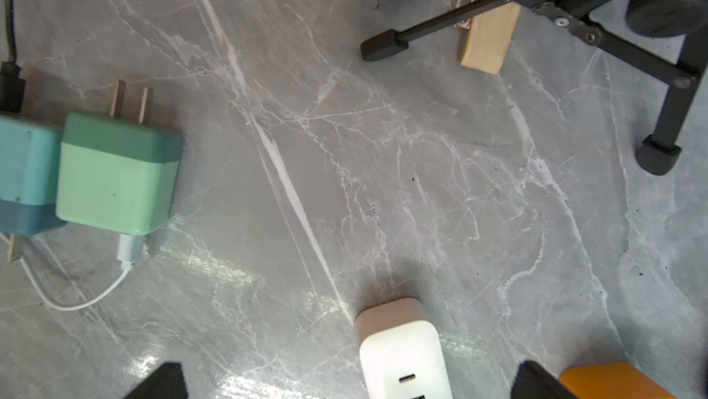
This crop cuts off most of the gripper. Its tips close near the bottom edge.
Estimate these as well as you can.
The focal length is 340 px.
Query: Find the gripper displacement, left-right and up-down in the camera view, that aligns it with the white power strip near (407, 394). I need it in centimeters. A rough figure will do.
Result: right by 3, then down by 7
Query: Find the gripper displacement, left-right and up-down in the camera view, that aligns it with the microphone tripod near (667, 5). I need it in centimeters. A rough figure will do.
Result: right by 10, then up by 9
